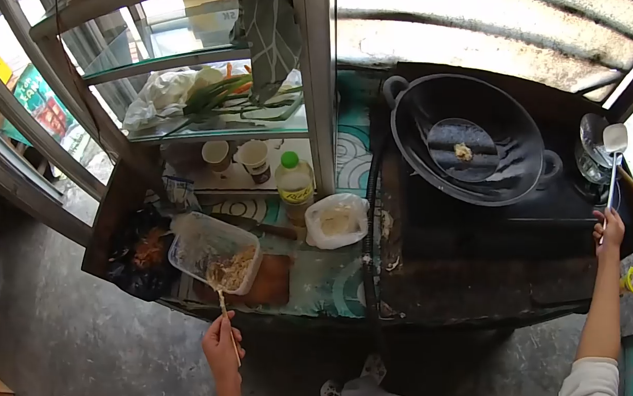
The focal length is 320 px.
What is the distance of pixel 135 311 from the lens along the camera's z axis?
144.9 centimetres

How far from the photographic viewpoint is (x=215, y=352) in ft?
1.353

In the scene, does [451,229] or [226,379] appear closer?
[226,379]

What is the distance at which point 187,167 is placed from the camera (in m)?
0.761

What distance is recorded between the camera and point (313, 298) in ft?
2.252

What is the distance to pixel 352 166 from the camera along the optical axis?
850 millimetres

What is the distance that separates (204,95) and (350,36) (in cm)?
38.2

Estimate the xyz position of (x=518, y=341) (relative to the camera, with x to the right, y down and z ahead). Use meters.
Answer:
(1.035, 0.764, 1.283)

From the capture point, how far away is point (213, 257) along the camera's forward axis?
2.390 ft

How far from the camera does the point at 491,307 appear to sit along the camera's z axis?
0.640 meters

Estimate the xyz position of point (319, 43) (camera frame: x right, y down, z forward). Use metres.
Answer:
(-0.002, -0.208, 0.392)

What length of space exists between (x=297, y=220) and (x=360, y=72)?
0.451 m

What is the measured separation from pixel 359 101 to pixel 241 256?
1.900 ft

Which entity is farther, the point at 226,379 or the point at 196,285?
the point at 196,285

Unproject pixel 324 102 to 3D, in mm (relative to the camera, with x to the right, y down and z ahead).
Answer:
(10, -155, 499)

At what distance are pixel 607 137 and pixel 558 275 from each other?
1.343ft

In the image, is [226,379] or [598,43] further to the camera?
[598,43]

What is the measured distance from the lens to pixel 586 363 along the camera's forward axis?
0.843ft

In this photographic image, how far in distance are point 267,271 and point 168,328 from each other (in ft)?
3.600

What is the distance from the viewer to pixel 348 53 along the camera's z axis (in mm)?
775

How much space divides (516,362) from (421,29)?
160.0cm
